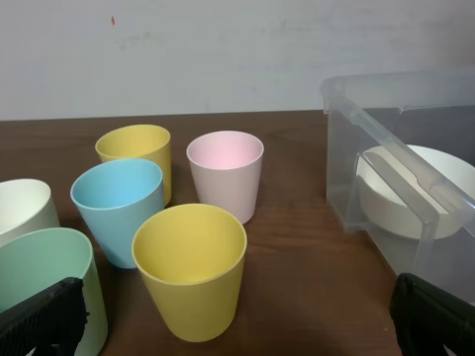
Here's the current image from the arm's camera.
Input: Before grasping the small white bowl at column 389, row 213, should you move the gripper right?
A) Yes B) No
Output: A) Yes
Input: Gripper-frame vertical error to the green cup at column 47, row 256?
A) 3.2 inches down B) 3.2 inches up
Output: A) 3.2 inches down
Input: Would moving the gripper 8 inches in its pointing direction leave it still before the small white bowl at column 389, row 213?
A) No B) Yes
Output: A) No
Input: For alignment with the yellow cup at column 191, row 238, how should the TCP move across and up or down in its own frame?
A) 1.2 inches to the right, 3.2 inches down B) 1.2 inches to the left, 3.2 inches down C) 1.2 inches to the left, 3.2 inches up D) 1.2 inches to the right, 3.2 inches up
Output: B) 1.2 inches to the left, 3.2 inches down
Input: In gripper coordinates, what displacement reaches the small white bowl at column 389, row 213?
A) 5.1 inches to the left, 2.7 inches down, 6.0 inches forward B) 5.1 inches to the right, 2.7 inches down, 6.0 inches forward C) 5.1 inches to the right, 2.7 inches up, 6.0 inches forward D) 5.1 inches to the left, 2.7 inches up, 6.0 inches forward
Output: B) 5.1 inches to the right, 2.7 inches down, 6.0 inches forward
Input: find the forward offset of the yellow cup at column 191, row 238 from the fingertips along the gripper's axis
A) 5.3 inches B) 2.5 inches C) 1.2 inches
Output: A) 5.3 inches
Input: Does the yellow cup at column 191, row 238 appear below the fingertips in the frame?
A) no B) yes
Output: A) no
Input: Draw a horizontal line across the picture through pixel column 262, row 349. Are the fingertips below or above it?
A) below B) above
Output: B) above
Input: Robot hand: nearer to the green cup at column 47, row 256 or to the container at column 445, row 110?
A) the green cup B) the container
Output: A) the green cup
